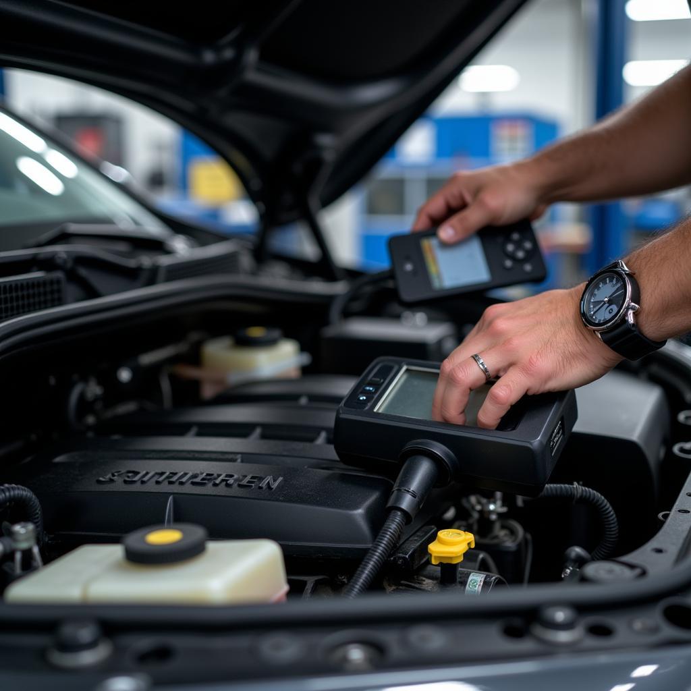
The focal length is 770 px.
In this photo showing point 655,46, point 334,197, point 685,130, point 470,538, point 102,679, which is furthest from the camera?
point 655,46

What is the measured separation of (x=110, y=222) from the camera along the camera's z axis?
1344 millimetres

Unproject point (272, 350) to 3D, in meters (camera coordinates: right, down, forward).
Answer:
(-0.12, 0.01, 1.27)

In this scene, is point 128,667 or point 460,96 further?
point 460,96

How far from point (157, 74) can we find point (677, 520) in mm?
923

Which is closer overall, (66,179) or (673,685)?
(673,685)

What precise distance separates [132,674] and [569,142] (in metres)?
1.12

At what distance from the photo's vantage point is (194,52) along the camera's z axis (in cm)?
115

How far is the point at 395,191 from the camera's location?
8.74m

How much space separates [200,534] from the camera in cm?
56

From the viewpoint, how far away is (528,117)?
27.7 ft

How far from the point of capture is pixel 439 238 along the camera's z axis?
47.0 inches

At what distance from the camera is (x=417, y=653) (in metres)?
0.45

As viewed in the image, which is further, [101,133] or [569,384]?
[101,133]

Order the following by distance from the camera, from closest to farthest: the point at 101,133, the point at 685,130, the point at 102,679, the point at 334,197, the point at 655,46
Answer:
1. the point at 102,679
2. the point at 685,130
3. the point at 334,197
4. the point at 101,133
5. the point at 655,46

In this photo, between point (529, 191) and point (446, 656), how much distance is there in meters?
0.92

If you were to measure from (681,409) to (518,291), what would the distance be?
4.27 meters

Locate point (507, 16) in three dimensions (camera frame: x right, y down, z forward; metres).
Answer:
(0.30, -0.61, 1.43)

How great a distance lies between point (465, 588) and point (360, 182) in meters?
1.31

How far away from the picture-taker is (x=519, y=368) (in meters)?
0.73

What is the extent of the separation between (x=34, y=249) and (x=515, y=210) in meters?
0.71

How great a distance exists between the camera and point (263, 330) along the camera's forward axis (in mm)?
1298

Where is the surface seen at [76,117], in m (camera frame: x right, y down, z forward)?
(-2.91, -2.46, 8.31)
